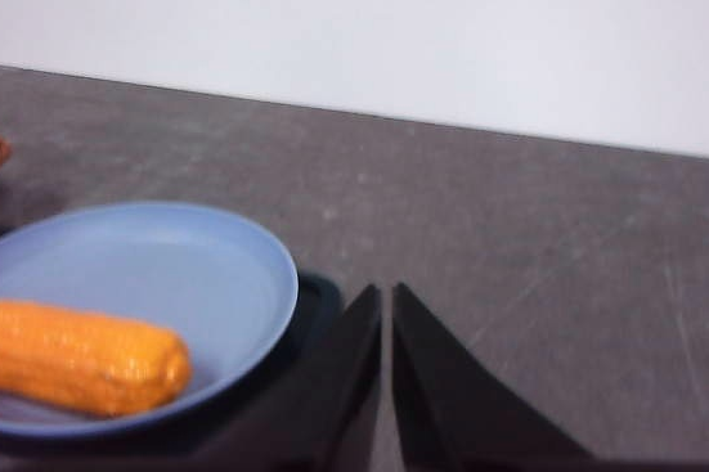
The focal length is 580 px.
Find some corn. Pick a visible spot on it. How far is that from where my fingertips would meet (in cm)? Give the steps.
Where the fingertips would meet: at (388, 300), depth ≈ 12.3 cm
Corn: at (97, 363), depth ≈ 26.4 cm
Forward = object depth - fingertip depth = 26.4 - 12.3 = 14.1 cm
Right of the fingertips ≈ -13.1 cm
Down from the fingertips ≈ 6.2 cm
Distance = sqrt(forward^2 + right^2 + down^2) = sqrt(14.1^2 + (-13.1)^2 + 6.2^2) = 20.2 cm
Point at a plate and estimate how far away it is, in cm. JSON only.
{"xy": [200, 272], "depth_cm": 39.4}
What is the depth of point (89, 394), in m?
0.263
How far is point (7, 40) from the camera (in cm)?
78.7
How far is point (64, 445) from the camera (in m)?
0.269
